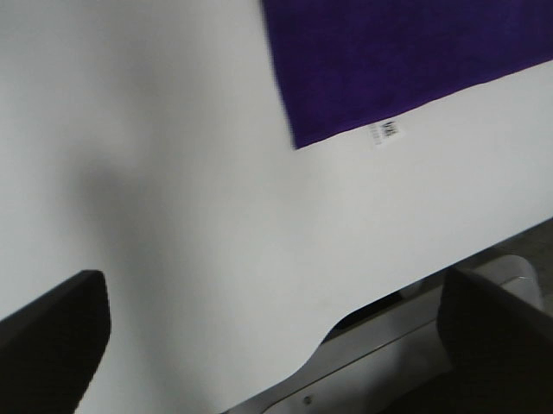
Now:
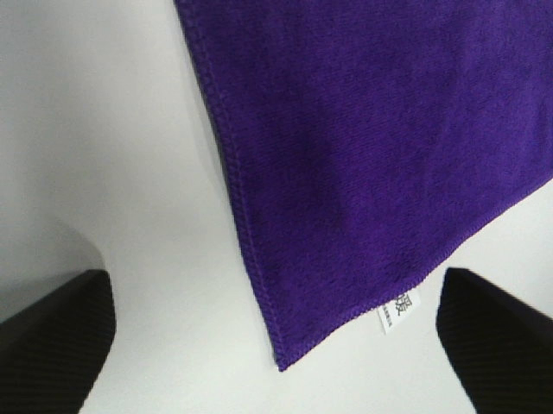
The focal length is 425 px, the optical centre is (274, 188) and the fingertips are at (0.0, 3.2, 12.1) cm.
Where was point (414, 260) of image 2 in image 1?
[395, 97]
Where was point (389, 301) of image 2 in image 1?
[375, 122]
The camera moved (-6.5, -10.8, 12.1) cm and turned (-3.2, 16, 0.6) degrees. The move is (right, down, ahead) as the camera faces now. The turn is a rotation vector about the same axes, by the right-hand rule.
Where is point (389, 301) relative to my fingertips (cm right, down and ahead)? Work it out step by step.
In image 1: (375, 122)
Lens distortion: small
Without the rotation = (375, 122) rotated by (3.2, -16, -0.6) degrees = (254, 99)
Shift in y = 99 - 301 = -202 px
Pixels from centre = 99 - 188 = -89 px
Depth = (focal length * move down - pixels from centre * move ahead) / shift = (425 * (-10.8) - (-89) * 12.1) / (-202) = (-4590 - (-1076.9)) / (-202) = -3513.1 / (-202) = 17.4 cm
Right of the camera = (x - centre x) * depth / focal length = (389 - 274) * 17.4 / 425 = 4.7 cm
Down from the camera = (y - centre y) * depth / focal length = (301 - 188) * 17.4 / 425 = 4.6 cm
Offset = (right, down, depth) - fingertips = (4.7, 4.6, 17.4) - (0.0, 3.2, 12.1) = (4.7, 1.4, 5.3) cm
Between the fingers? no
